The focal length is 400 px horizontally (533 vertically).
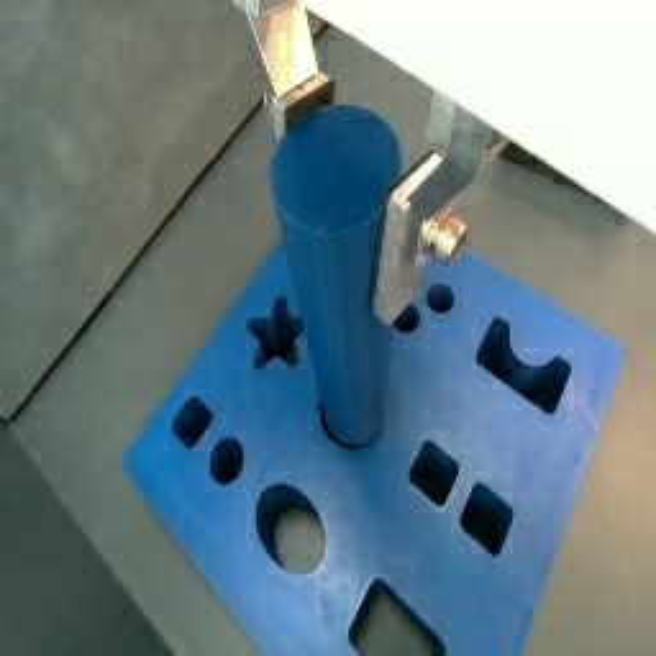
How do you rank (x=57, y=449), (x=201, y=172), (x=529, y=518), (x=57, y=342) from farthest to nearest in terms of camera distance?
(x=201, y=172)
(x=57, y=342)
(x=57, y=449)
(x=529, y=518)

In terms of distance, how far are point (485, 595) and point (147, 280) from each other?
334 millimetres

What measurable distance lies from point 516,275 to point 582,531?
0.499ft

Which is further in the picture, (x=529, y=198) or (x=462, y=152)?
(x=529, y=198)

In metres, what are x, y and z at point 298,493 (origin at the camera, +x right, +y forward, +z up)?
(-0.013, 0.245, -0.074)

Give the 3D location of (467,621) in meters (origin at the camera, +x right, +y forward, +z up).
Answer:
(0.074, 0.199, -0.109)

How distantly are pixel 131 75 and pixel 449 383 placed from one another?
1.176ft

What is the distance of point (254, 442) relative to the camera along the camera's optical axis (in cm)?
25.0

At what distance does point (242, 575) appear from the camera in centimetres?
22.1

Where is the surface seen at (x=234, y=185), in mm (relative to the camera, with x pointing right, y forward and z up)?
(-89, 414, 112)

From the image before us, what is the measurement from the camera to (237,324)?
0.940 feet

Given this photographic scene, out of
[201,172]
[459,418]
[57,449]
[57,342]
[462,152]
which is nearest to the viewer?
[462,152]

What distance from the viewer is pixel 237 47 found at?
43.5 cm

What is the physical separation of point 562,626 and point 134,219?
41.4 centimetres

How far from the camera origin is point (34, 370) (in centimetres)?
34.3

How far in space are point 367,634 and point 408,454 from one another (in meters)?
0.088

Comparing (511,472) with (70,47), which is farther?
(70,47)

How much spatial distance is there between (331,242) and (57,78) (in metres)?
0.361

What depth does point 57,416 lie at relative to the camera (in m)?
0.334

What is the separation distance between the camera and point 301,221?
4.67 inches

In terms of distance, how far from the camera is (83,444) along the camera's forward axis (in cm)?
32.1

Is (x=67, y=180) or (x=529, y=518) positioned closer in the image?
(x=529, y=518)

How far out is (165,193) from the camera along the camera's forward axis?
1.311 feet
